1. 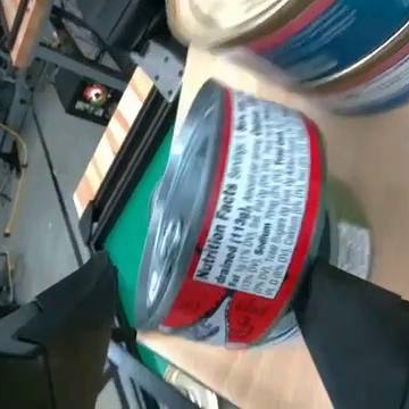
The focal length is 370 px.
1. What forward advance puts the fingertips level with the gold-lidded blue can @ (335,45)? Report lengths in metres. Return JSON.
{"value_m": 0.027}
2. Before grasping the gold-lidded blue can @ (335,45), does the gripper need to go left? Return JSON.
{"value": false}
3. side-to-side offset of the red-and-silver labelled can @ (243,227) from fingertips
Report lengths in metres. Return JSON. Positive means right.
{"right_m": 0.009}
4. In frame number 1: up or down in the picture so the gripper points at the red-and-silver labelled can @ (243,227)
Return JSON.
{"value": "up"}
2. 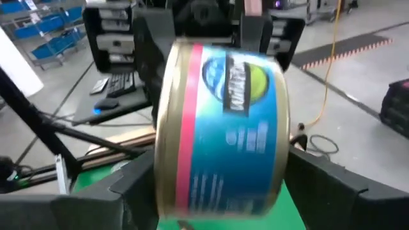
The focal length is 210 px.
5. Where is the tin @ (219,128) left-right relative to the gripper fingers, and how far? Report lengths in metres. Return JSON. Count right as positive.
{"right_m": -0.006}
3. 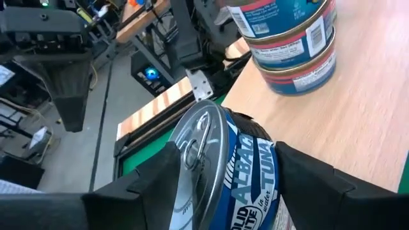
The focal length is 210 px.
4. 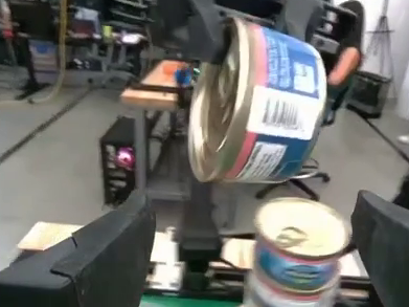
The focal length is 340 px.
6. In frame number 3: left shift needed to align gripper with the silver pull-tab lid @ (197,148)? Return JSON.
{"value": true}
